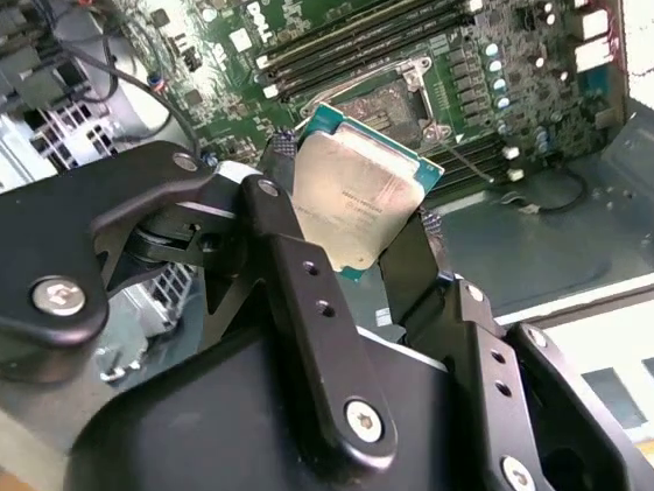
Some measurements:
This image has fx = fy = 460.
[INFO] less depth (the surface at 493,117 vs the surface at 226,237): surface at 226,237
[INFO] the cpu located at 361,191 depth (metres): 0.144
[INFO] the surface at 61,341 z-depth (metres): 0.058
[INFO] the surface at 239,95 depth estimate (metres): 0.345
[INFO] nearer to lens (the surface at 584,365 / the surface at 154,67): surface at 584,365
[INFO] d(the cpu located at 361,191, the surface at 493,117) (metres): 0.254
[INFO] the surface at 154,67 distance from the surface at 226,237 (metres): 0.283
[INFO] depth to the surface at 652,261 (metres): 0.261
